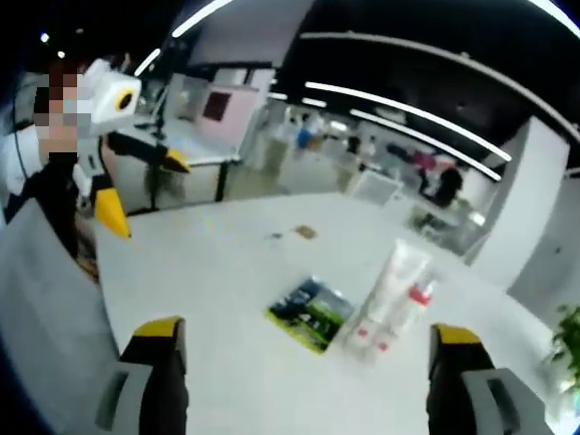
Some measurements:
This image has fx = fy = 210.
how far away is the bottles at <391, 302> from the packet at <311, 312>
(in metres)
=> Measured point to point, the packet at <311, 312> and the bottles at <391, 302> are 0.152 metres apart.
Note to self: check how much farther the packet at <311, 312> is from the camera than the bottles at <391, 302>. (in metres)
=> The extra depth of the packet at <311, 312> over the bottles at <391, 302> is 0.100 metres.
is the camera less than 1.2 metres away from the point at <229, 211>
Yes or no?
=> yes
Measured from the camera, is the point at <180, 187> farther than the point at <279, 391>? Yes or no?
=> yes
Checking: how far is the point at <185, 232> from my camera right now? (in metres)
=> From where the picture was taken, the point at <185, 232> is about 0.464 metres away.
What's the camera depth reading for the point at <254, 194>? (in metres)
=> The image puts the point at <254, 194> at a depth of 2.728 metres.
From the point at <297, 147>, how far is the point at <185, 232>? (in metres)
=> Measured point to point, the point at <297, 147> and the point at <185, 232> are 2.647 metres apart.
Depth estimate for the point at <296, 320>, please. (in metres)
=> Relative to the camera, the point at <296, 320> sits at a depth of 0.326 metres.
